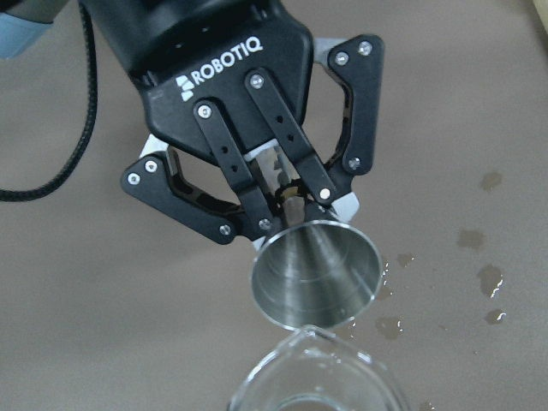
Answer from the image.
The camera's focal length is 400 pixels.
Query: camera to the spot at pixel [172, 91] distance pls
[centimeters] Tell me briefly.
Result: About 16.6 cm from the camera.
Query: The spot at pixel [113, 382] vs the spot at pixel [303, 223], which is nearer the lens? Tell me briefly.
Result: Closer: the spot at pixel [303, 223]
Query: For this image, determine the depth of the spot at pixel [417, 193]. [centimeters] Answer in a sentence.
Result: I'd say 33.5 cm.
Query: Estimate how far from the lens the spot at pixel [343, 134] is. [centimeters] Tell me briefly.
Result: Close to 17.7 cm.
